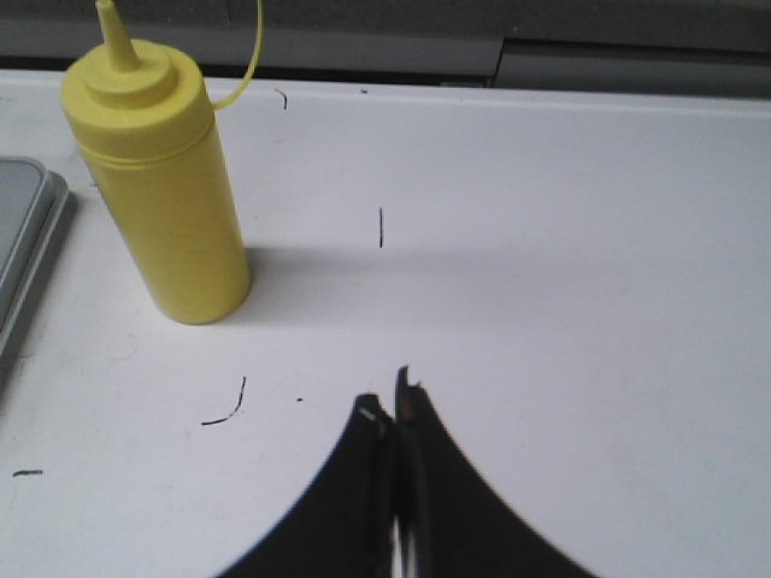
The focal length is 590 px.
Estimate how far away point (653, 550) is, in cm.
31.4
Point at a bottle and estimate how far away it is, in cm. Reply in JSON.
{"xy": [135, 99], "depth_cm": 24.8}
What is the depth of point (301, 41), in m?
0.505
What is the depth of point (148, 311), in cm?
38.0
